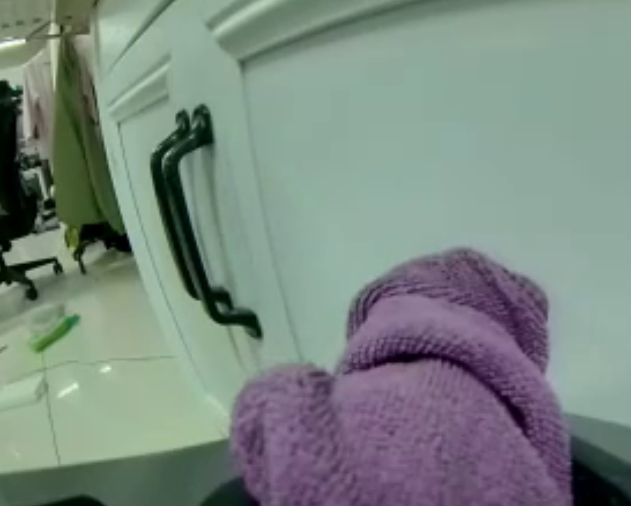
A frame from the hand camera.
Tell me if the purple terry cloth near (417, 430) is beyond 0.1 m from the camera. no
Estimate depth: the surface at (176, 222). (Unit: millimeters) around 170 mm
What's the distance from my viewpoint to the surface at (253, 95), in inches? around 5.3 in
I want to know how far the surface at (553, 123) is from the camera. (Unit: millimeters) around 53 mm
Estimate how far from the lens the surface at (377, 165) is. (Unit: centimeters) around 9.5 cm
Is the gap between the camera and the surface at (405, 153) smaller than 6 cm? no
